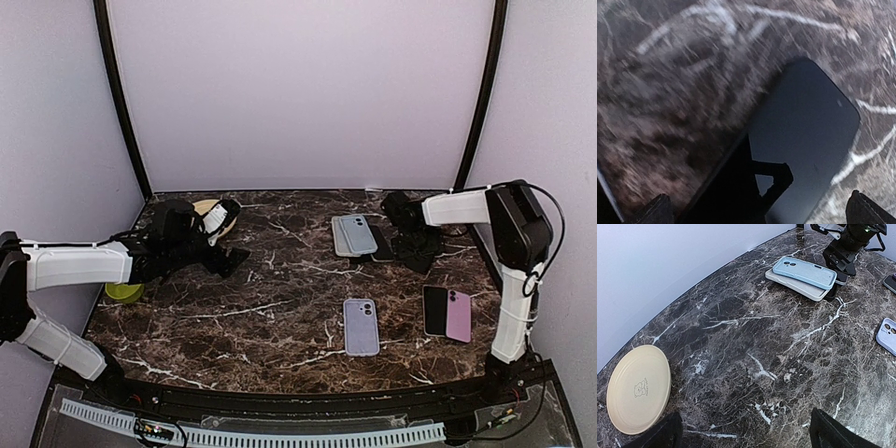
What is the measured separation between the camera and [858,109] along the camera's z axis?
15.3cm

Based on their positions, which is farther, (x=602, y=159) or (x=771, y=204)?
(x=771, y=204)

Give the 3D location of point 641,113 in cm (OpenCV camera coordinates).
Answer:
(-5.3, 0.1, 9.8)

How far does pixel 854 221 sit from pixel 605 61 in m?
0.143

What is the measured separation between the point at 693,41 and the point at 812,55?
7.9cm

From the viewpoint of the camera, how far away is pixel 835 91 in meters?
0.142

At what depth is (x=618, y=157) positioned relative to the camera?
9.3 cm

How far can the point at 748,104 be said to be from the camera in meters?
0.119

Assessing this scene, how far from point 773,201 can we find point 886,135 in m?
0.128

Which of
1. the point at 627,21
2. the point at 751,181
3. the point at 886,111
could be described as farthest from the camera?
the point at 886,111

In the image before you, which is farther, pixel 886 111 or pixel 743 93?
pixel 886 111

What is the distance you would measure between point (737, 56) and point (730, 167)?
2.44 inches

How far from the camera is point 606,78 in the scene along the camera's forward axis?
0.091 meters

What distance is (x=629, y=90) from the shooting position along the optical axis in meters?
0.096

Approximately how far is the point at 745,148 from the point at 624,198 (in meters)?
0.073

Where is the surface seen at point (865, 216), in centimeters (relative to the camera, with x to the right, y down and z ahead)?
(4.8, 4.4, 7.0)

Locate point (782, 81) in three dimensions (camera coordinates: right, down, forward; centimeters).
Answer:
(2.2, -1.8, 12.6)

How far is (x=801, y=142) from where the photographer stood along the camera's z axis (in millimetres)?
130

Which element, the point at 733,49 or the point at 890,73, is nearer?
the point at 733,49

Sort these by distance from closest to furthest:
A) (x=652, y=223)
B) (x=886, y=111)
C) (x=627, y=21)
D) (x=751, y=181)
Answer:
1. (x=652, y=223)
2. (x=627, y=21)
3. (x=751, y=181)
4. (x=886, y=111)

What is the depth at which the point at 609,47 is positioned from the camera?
9.1 cm

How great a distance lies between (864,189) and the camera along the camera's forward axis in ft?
0.513

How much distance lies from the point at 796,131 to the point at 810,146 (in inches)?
0.61
